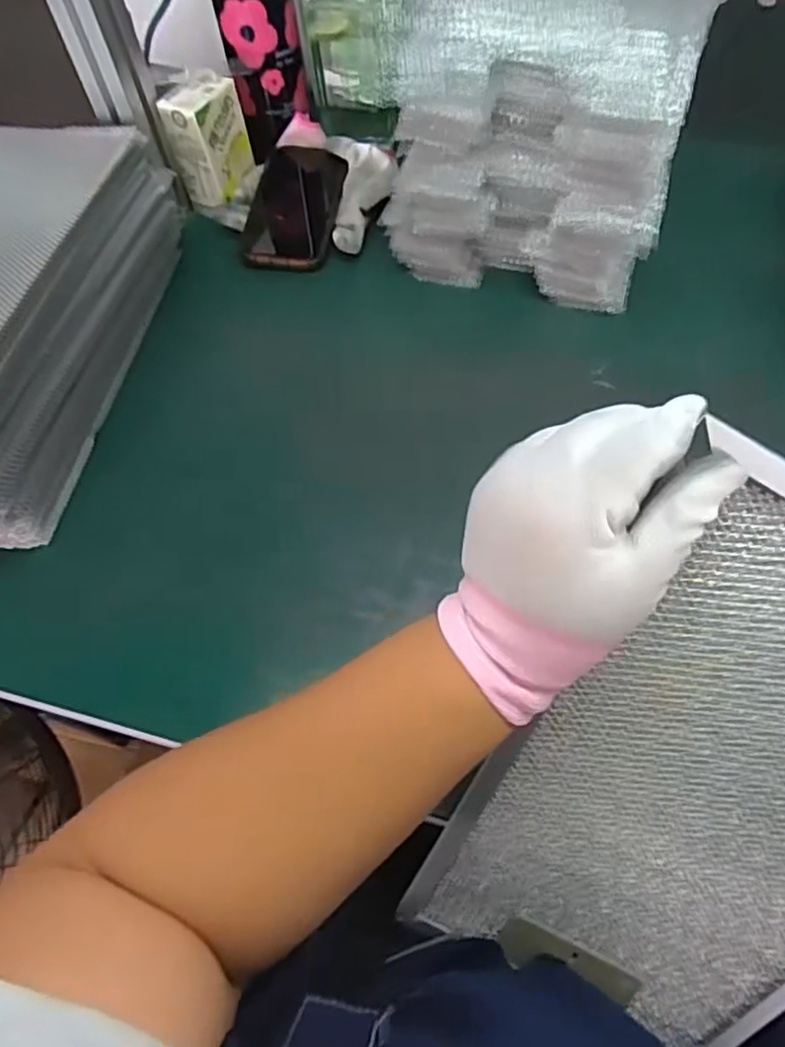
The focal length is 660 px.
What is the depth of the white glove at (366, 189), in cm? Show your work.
Edge pixels: (346, 137), (353, 256)
True span ≈ 11.9 cm
Span in the image = √((353 - 346)² + (256 - 137)²) = 119 px
Distance from the camera = focal length × true span / span in the image = 660 × 11.9 / 119 = 66.0 cm
